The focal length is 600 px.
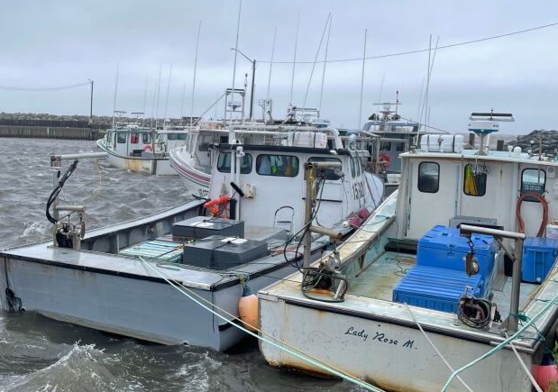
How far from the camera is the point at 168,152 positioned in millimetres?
32041

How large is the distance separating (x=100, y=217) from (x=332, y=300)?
12.2 m

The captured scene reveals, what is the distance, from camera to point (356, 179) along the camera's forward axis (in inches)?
435

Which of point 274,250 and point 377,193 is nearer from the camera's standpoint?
point 274,250

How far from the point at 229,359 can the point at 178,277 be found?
1.09 meters

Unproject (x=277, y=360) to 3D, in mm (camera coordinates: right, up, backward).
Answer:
(-19, -1673, -6087)

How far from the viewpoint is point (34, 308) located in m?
7.35

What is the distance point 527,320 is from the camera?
16.5ft

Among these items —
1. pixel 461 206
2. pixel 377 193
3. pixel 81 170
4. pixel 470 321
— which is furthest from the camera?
pixel 81 170

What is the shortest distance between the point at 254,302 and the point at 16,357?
2.79m

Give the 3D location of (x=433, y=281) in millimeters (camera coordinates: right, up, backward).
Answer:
(1651, -919, -6468)

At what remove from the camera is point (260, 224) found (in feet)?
34.7

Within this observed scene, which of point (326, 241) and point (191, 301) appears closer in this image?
point (191, 301)

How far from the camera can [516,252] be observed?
182 inches

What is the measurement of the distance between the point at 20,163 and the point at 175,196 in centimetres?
1635

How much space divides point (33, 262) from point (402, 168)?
17.5 ft

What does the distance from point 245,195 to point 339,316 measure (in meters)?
5.12

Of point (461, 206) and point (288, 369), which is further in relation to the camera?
point (461, 206)

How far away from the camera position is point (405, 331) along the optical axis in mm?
5388

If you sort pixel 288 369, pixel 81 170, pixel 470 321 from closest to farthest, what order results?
pixel 470 321
pixel 288 369
pixel 81 170

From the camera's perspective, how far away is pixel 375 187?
1410 centimetres

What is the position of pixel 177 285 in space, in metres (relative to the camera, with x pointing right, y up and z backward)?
(-1.10, -0.96, -6.41)

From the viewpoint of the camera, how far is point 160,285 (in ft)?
21.1
